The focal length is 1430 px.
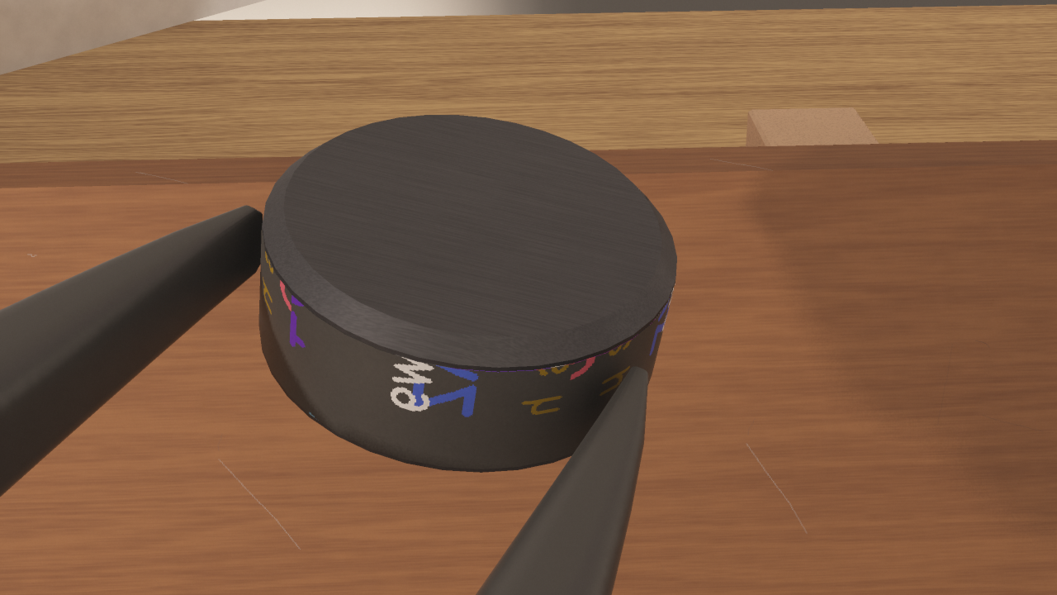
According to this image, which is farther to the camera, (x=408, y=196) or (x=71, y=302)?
(x=408, y=196)

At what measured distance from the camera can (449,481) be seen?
493 millimetres

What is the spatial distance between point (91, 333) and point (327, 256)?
0.149 ft

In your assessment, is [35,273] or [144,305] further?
[35,273]

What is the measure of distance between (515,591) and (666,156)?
0.839ft

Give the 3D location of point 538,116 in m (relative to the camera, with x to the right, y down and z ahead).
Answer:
(0.025, -0.445, 3.503)

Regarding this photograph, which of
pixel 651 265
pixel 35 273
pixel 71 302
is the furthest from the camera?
pixel 35 273

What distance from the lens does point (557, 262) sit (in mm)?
281

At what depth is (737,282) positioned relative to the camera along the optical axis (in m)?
0.462

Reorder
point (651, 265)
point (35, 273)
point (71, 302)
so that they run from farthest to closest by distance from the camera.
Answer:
point (35, 273), point (651, 265), point (71, 302)

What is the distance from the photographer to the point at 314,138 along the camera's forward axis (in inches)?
133.10

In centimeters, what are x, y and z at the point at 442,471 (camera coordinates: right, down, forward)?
(-3.0, 6.0, 49.1)

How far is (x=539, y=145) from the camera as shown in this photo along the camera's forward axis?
31.4cm

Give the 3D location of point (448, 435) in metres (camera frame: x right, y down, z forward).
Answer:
(-0.015, 0.026, 0.269)

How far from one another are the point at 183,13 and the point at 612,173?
408.2 cm

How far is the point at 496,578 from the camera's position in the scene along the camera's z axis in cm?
22.3

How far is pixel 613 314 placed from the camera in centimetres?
27.1

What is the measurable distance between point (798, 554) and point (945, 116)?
3.153m

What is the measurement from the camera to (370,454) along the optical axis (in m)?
0.487

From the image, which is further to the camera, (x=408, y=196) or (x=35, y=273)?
(x=35, y=273)

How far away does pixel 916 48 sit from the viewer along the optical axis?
394.8 cm

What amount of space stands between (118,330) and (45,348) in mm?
17

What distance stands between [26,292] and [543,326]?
0.813 ft
